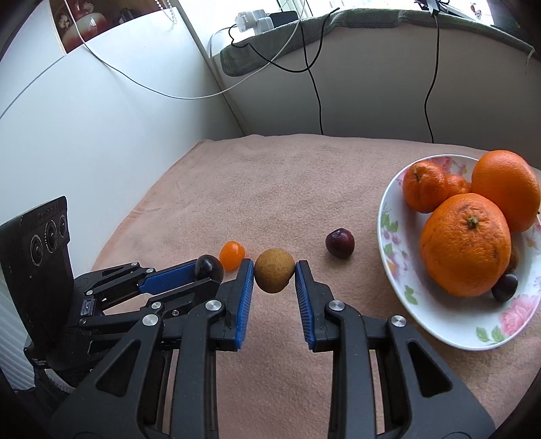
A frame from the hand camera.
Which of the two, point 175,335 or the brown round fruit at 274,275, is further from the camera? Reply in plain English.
the brown round fruit at 274,275
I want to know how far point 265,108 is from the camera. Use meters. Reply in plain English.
Close to 0.48 meters.
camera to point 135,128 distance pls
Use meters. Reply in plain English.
Depth: 0.34 meters.
